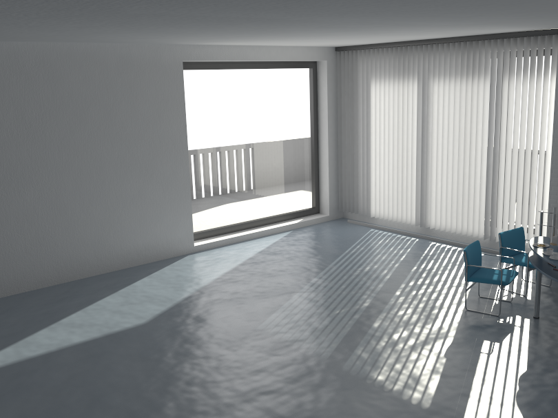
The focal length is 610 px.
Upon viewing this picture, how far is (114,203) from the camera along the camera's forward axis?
8.75 meters

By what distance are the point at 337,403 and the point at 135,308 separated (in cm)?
323

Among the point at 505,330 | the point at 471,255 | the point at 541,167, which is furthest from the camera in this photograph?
the point at 541,167

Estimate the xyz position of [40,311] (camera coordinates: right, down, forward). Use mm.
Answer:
(-2864, 1235, 7392)

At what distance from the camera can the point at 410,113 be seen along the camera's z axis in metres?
10.1

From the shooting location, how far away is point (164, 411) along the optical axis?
504 centimetres

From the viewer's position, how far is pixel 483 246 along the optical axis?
952 centimetres

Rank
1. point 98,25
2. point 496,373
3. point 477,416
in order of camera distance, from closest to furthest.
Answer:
point 477,416
point 496,373
point 98,25

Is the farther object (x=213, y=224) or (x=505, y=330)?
(x=213, y=224)

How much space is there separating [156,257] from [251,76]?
11.4 feet

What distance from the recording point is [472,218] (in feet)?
31.3

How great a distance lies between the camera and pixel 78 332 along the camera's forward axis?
22.1 ft

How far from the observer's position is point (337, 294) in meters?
7.63

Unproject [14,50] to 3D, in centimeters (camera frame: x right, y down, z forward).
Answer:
(-328, -196, 762)

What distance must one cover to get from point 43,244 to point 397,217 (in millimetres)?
5719

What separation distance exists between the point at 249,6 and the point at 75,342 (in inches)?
155

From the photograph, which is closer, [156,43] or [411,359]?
[411,359]

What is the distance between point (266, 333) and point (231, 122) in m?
4.71

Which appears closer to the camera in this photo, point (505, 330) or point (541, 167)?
point (505, 330)

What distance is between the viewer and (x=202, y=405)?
511cm

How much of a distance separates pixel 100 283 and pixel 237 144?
134 inches

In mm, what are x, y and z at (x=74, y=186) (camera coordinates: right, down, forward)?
(-2784, -300, 8340)

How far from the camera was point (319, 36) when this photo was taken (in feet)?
26.7
